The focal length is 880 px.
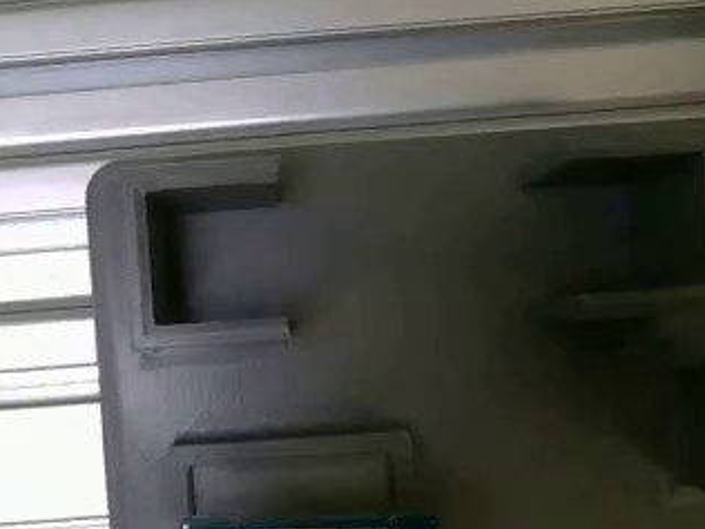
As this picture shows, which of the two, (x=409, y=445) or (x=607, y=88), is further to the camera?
(x=607, y=88)

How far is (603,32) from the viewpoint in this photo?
23.9 cm

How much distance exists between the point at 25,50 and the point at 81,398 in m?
0.090

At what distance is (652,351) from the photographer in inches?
8.86

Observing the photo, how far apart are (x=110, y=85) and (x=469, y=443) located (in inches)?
5.05

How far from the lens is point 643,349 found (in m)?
0.225

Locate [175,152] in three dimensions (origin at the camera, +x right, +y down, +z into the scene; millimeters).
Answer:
(-45, -28, 224)

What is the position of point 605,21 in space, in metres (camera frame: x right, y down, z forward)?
(0.064, -0.061, 0.239)

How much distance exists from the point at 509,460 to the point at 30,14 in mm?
166

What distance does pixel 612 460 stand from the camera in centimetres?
22.2

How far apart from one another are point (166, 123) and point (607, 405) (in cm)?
13.1

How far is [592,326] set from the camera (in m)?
0.224

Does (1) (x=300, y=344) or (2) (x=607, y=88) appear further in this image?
(2) (x=607, y=88)

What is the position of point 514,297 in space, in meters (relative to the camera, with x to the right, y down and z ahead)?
(0.039, 0.009, 0.222)

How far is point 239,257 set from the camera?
0.217 m

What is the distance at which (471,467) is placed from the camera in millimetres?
219

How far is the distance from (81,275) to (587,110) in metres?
0.136

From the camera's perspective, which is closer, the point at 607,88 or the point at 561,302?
the point at 561,302

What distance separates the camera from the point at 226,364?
21.4 cm

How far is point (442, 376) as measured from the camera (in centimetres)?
21.9

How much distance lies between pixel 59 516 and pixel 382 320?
3.79 inches
